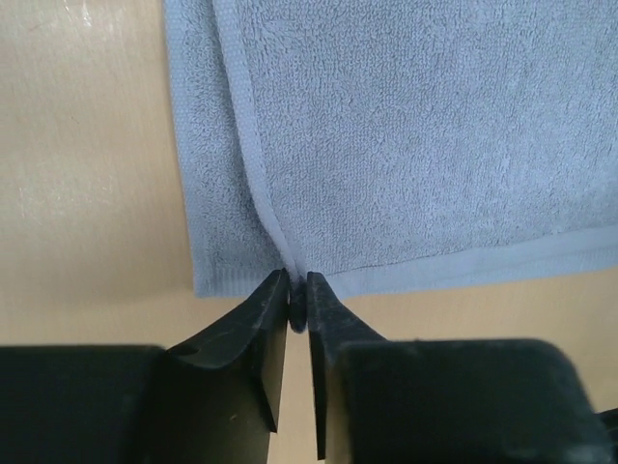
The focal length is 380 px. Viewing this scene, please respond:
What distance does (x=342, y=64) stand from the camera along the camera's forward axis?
0.446 ft

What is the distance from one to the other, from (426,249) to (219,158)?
10.7 cm

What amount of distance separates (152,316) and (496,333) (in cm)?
19.6

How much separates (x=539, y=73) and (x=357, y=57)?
82mm

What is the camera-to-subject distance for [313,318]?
9.6 cm

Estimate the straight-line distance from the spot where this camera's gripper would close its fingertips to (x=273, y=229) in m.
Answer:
0.024

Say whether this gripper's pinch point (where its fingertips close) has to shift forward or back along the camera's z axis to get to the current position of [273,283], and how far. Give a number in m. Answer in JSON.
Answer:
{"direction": "back", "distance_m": 0.024}

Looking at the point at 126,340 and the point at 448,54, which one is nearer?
the point at 448,54

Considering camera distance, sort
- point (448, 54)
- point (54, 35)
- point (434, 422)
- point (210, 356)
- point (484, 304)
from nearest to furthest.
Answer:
point (434, 422), point (210, 356), point (54, 35), point (448, 54), point (484, 304)

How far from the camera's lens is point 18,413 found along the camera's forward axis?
0.031 m

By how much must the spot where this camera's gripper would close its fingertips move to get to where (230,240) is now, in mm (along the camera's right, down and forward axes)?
(-28, -15, 8)

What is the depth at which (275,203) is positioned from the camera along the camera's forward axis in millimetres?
155

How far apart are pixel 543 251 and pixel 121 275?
0.693 feet

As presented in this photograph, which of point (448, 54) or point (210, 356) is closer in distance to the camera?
point (210, 356)

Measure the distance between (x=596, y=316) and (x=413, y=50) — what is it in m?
0.225

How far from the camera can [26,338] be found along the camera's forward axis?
153 millimetres

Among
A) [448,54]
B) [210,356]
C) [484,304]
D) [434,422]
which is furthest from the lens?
[484,304]

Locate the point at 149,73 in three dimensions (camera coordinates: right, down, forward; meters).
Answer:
(-0.053, -0.054, 0.123)

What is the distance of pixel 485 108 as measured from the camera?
0.522 ft

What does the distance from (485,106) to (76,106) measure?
0.509ft

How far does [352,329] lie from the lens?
0.287ft

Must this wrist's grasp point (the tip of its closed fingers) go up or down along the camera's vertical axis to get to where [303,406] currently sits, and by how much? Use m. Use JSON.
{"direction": "down", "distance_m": 0.080}

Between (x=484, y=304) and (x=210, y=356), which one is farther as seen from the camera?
(x=484, y=304)

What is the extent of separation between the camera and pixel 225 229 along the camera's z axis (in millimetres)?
155

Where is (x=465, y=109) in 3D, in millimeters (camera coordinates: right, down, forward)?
(65, -53, 157)

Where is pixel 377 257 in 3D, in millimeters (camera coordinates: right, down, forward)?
(31, 9, 178)

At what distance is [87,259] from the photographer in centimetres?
14.5
